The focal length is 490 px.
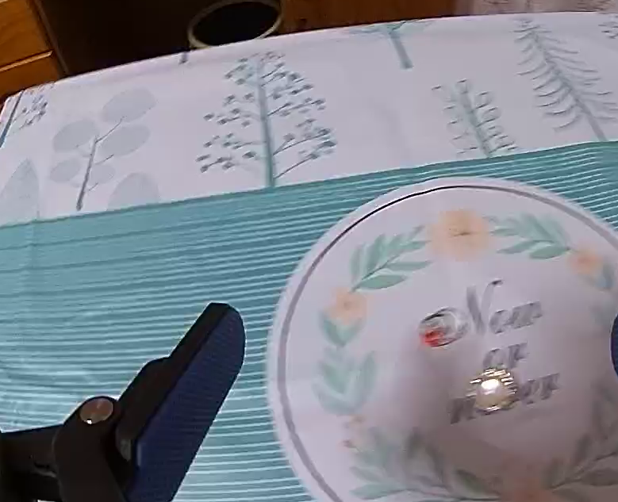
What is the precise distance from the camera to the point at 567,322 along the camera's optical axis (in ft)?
0.70

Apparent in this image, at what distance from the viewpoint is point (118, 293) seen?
254mm

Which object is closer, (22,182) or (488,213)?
(488,213)

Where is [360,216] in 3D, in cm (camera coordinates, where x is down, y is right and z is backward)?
(-1.8, 2.8, -26.0)

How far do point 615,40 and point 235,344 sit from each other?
385mm

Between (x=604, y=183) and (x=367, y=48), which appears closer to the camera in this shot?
(x=604, y=183)

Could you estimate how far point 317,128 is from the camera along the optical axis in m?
0.30

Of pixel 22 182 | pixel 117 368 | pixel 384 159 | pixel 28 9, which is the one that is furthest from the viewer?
pixel 28 9

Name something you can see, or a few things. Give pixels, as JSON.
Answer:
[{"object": "reddish ring", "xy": [443, 328]}]

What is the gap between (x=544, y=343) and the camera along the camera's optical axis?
21.0 cm

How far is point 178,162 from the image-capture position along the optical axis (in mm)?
297

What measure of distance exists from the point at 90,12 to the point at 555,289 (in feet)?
3.60

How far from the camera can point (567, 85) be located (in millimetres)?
294

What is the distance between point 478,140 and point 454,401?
0.520 ft

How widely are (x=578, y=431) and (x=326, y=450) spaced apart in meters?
0.11

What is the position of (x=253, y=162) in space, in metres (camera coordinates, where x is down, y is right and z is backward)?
(-0.051, -0.034, -0.289)

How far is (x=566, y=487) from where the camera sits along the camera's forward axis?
6.87 inches

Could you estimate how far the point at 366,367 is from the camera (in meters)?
0.22
